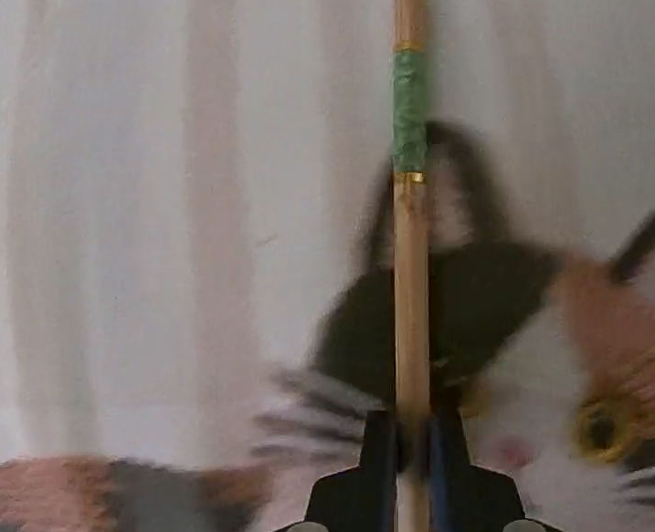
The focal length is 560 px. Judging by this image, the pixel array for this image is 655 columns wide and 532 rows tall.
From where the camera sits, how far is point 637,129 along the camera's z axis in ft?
0.429

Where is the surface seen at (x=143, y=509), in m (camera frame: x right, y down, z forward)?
(-0.057, 0.071, 0.150)

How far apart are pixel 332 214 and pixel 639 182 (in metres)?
0.082

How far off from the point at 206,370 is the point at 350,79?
0.289 ft

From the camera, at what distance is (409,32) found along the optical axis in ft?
0.461

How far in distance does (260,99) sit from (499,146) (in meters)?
0.067

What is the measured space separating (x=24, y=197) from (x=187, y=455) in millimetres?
99

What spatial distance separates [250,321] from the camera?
14.8 centimetres

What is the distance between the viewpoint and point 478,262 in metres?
0.136

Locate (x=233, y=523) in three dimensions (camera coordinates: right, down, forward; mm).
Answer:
(-28, 71, 144)

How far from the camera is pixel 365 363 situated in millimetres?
140

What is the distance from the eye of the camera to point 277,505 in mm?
142

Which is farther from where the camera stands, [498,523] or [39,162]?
[39,162]

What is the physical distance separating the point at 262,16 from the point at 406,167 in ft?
0.216

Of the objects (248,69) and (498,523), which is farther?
(248,69)

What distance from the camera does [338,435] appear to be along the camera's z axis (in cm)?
14.0

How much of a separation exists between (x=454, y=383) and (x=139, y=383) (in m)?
0.088

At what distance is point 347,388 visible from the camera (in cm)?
14.1

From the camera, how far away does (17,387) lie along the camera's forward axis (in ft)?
0.533

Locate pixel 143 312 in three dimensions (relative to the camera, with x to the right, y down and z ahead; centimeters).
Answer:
(-5.3, 1.3, 15.4)

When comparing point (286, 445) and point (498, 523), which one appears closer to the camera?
point (498, 523)
